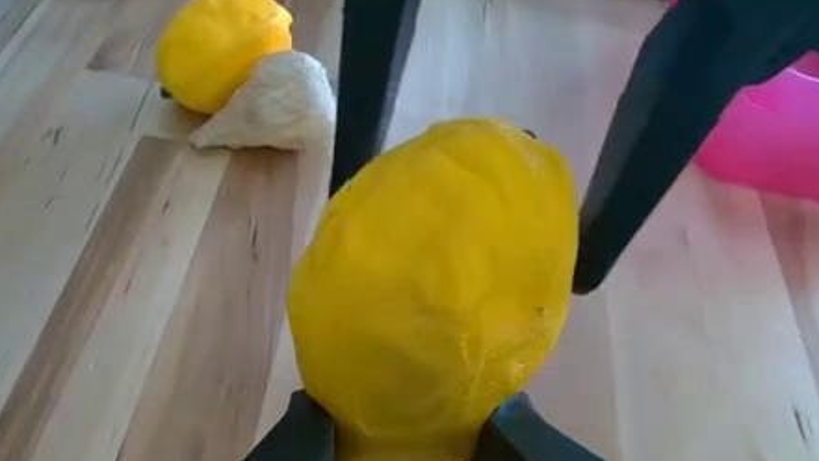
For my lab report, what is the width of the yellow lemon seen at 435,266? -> 46 mm
